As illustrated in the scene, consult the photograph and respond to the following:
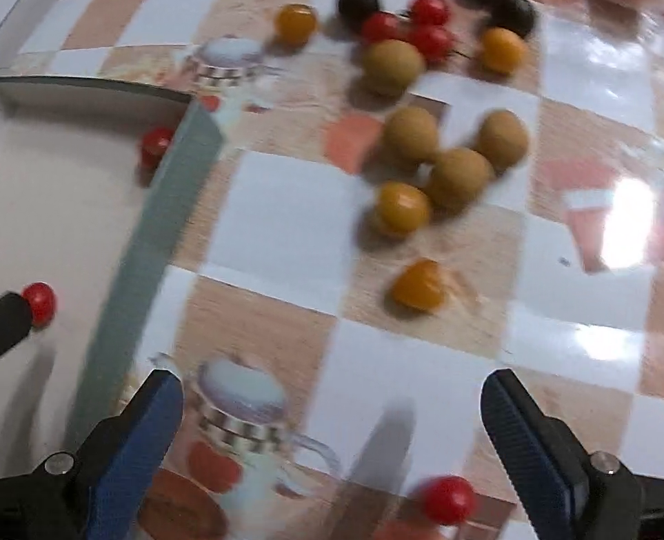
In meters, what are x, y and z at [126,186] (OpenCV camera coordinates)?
(-0.107, -0.043, 0.200)

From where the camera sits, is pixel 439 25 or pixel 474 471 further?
pixel 439 25

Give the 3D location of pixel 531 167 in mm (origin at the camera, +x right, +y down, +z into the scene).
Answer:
(89, -45, 171)

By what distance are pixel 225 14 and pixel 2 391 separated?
26.3 centimetres

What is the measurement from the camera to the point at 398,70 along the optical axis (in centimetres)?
17.1

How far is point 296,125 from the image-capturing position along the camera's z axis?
19.4 centimetres

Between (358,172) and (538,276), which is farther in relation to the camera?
(358,172)

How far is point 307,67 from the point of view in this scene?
201mm

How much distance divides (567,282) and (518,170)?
5.3 cm

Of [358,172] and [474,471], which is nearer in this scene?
[474,471]

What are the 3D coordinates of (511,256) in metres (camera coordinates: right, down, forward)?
(0.074, -0.005, 0.164)

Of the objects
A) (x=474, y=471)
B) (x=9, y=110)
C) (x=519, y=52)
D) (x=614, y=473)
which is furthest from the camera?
(x=9, y=110)

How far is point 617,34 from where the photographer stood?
17.7 centimetres

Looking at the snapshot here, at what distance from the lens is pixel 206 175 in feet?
0.634

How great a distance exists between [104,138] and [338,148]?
0.137m

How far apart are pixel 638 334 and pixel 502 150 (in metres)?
0.100

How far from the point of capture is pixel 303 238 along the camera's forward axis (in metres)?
0.181

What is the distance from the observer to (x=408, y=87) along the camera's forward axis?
0.178 m

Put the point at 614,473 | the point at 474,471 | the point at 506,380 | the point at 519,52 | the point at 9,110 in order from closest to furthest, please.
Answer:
1. the point at 614,473
2. the point at 506,380
3. the point at 474,471
4. the point at 519,52
5. the point at 9,110

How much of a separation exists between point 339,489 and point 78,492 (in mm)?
115

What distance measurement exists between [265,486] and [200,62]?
0.729 ft

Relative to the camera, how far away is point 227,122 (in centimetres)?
20.1

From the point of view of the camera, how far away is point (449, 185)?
6.14 inches
